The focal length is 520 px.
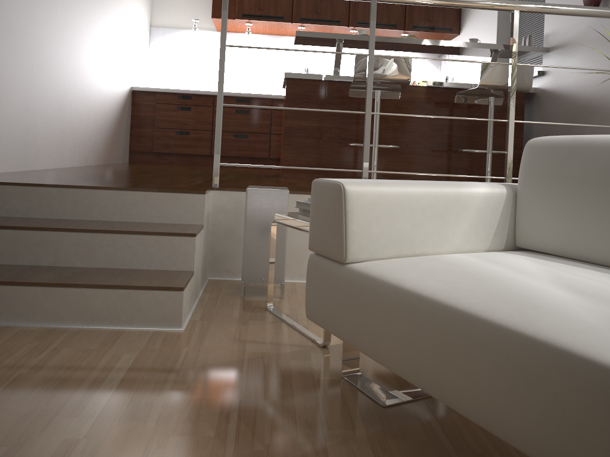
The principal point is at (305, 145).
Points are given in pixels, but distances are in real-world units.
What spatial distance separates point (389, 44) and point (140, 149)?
9.76 ft

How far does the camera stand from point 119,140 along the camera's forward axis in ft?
16.8

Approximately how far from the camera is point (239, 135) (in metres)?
5.57

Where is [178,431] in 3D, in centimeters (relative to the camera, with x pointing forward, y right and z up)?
(118, -29, -65)

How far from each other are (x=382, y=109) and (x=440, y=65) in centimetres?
272

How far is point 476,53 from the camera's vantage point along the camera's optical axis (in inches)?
159

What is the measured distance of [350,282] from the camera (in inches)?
49.2

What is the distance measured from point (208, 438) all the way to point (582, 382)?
81 cm

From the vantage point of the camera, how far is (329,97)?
12.9ft

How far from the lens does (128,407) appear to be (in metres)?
1.28

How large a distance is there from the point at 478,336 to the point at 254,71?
551 centimetres

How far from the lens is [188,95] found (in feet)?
18.1

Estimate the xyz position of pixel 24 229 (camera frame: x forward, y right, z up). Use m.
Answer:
(2.05, -1.10, -0.33)

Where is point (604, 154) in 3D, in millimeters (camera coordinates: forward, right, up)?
(1402, 805, -25)

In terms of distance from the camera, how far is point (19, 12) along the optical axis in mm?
3007

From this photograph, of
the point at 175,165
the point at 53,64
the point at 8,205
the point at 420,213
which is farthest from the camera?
the point at 175,165

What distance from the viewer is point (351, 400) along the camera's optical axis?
4.51ft

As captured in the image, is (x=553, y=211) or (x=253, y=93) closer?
(x=553, y=211)

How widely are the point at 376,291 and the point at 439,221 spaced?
0.37 metres

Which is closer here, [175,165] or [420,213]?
[420,213]

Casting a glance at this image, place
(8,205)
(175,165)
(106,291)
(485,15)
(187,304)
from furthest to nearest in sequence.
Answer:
(175,165)
(485,15)
(8,205)
(187,304)
(106,291)

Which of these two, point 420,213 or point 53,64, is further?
point 53,64

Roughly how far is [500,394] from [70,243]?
1.73m
